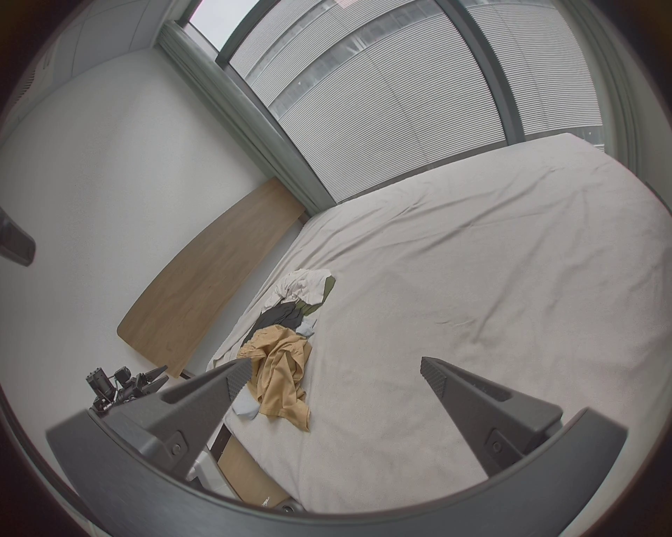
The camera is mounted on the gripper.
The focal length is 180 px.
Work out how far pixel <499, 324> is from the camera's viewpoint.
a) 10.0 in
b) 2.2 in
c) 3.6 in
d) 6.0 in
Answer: a
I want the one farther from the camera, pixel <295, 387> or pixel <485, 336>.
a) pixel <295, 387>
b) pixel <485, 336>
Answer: a
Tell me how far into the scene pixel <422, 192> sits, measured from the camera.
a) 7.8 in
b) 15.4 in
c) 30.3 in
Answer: c
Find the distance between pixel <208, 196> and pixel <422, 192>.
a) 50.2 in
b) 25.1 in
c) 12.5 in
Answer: a
